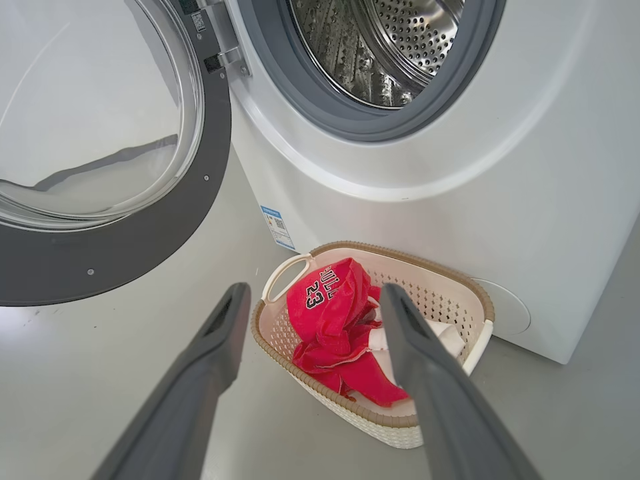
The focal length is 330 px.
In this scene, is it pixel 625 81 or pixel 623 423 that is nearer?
pixel 625 81

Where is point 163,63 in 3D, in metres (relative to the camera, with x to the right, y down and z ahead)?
(-0.216, -0.243, 0.437)

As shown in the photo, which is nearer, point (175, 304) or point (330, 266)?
point (330, 266)

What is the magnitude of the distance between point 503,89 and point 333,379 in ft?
1.283

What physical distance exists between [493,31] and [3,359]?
1199mm

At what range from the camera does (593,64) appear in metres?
0.241

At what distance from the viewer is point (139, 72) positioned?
42.5cm

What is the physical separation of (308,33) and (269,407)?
59.1cm

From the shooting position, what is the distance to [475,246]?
16.54 inches

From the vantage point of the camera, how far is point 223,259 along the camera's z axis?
2.833ft

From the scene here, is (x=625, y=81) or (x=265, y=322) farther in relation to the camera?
(x=265, y=322)

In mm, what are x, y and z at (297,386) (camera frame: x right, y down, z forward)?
(-38, 239, 535)

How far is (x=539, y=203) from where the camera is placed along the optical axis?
0.334 metres

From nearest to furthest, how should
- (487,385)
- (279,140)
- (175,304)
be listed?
1. (487,385)
2. (279,140)
3. (175,304)

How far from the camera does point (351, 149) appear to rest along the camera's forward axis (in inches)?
18.76

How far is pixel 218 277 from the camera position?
0.810m

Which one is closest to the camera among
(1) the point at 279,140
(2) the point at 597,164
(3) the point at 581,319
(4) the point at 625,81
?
(4) the point at 625,81

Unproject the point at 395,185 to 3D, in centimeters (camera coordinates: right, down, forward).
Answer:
(10.5, -7.6, 46.3)

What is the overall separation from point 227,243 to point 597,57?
2.748 ft

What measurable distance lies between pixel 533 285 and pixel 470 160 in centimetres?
17.0

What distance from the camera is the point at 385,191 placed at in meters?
0.478

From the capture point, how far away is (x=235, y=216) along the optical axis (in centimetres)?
101.6

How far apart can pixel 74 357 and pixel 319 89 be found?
79.2cm
